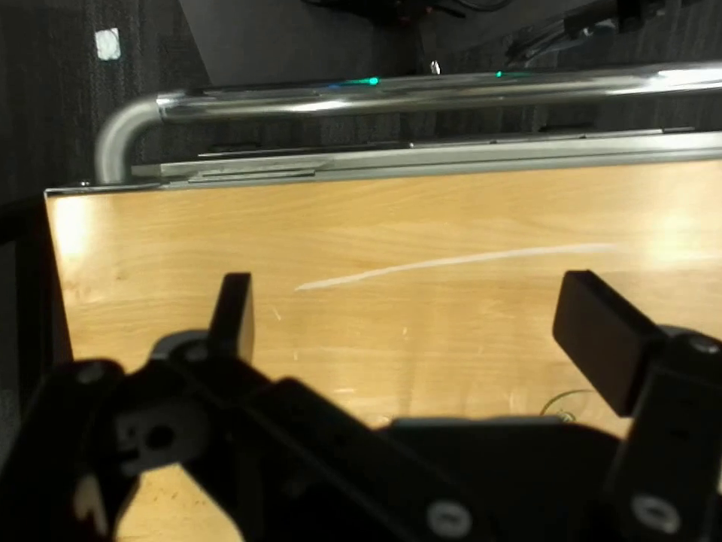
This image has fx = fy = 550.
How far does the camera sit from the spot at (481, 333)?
Maybe 0.40 meters.
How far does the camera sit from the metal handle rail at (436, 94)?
Maybe 0.38 meters.
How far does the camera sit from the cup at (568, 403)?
Maybe 0.42 meters.
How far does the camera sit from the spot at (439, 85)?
Maybe 0.38 meters.
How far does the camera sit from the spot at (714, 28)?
Maybe 1.18 meters.
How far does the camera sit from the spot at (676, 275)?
Maybe 0.40 meters.
